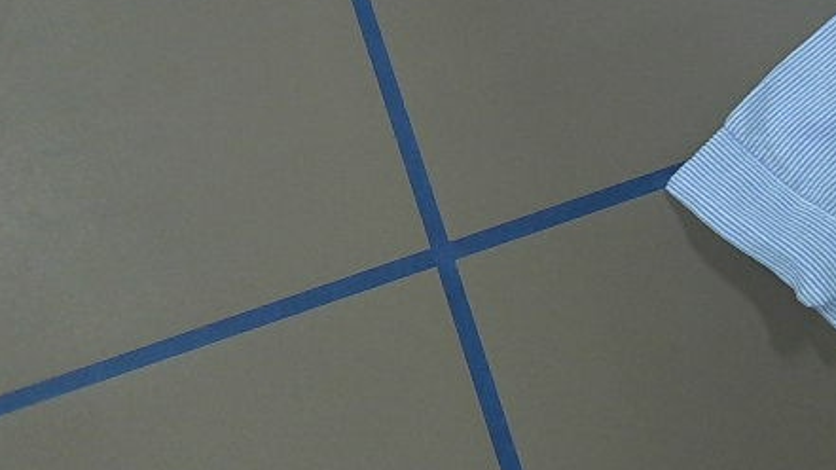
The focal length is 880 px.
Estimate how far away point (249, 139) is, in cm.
47.4
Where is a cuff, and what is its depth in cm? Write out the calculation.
Pixel: (725, 184)
Edges: (761, 261), (810, 200)
Apparent span = √((810 − 761)² + (261 − 200)²) = 78 px
Actual span ≈ 3.9 cm
Depth = focal length × actual span / apparent span = 880 × 3.9 / 78 = 44.0 cm
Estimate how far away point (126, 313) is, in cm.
45.8
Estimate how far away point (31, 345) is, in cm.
45.7
